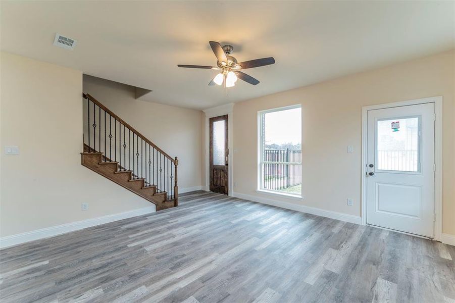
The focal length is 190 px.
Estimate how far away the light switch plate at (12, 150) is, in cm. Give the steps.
Edges: (4, 150), (19, 150)
Physical span ≈ 20.8 cm
Span in the image = 19 - 4 = 15 px
Depth = focal length × physical span / span in the image = 190 × 20.8 / 15 = 263.5 cm
